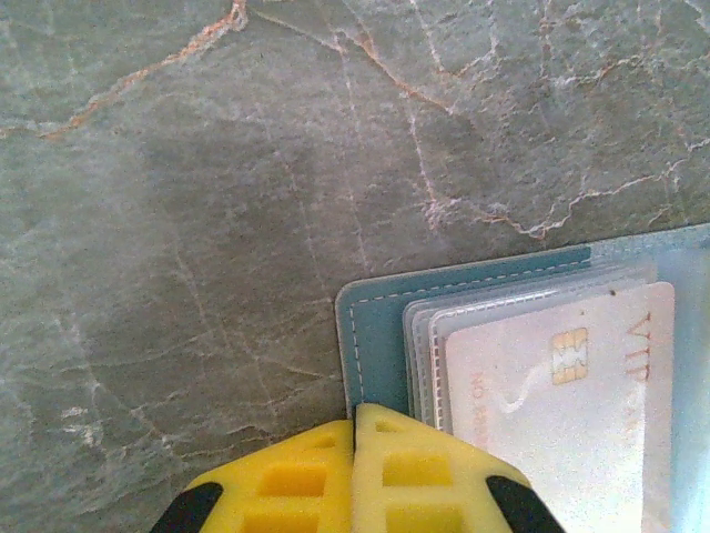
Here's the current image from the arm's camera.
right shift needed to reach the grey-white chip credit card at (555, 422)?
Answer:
Yes
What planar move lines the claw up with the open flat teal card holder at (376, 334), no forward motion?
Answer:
0.4 cm right / 1.9 cm up
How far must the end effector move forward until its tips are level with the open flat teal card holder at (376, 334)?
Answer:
About 0.8 cm
